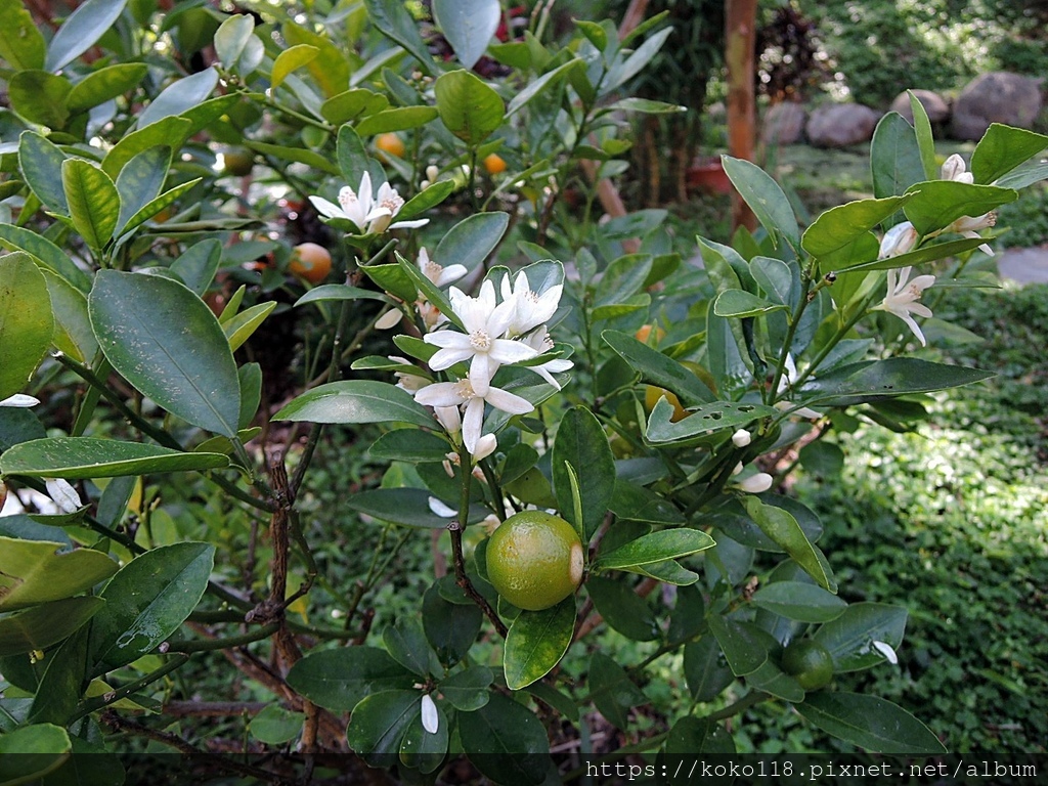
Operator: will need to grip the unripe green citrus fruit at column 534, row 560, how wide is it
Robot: 3.2 cm
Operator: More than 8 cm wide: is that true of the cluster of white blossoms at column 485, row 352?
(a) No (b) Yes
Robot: a
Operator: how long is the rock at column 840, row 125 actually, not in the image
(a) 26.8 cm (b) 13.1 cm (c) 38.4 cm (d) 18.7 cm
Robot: a
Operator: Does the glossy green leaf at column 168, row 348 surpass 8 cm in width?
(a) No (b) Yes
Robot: a
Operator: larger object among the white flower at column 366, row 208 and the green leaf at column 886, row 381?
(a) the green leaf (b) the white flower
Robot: a
